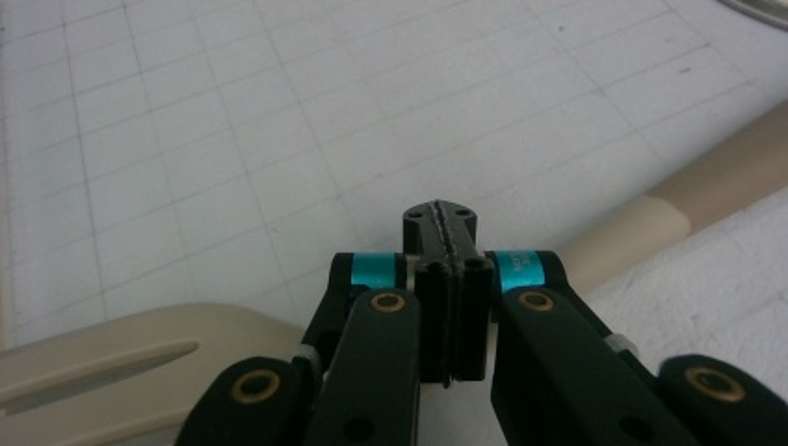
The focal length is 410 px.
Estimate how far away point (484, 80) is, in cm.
13.9
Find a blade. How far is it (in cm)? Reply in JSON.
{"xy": [112, 361], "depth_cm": 8.9}
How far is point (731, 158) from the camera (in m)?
0.116
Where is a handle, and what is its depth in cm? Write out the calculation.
Location: (733, 166)
Endpoints: (669, 177), (701, 227)
Size in the image = √((701 - 669)² + (227 - 177)²) = 59 px
Real size ≈ 1.7 cm
Distance from the camera = focal length · real size / size in the image = 410 · 1.7 / 59 = 11.8 cm
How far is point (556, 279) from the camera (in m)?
0.078
